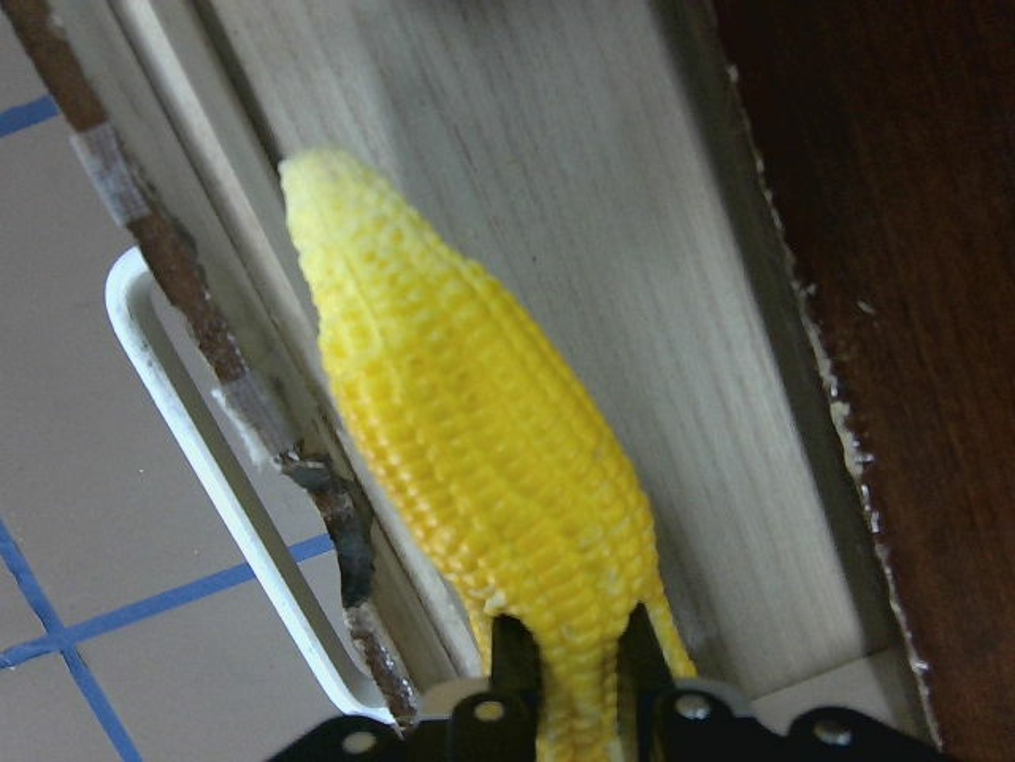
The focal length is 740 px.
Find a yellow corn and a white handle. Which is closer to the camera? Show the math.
Yellow corn: at (509, 477), depth ≈ 14.0 cm
White handle: at (329, 651), depth ≈ 24.1 cm
Depths: 14.0 < 24.1
Answer: yellow corn
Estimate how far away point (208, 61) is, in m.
0.21
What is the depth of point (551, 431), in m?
0.14
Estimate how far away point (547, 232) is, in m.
0.24
